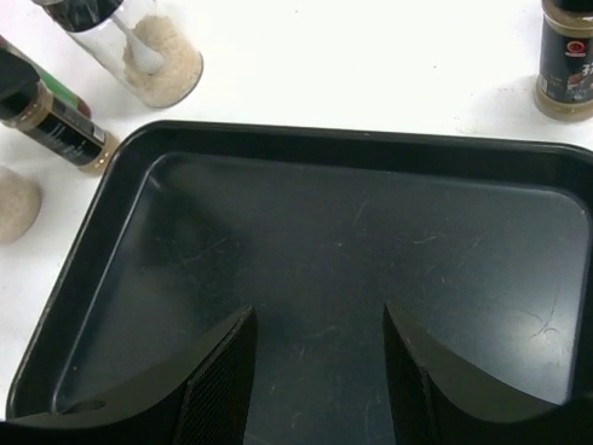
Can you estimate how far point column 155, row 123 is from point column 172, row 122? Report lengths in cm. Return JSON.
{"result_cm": 1.6}
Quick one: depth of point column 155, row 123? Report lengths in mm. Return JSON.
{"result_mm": 367}
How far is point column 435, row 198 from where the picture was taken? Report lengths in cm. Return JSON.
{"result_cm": 27.8}
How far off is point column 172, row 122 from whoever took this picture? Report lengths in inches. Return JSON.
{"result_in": 14.2}
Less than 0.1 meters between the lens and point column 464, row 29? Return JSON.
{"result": false}
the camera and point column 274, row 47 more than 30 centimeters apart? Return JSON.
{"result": true}
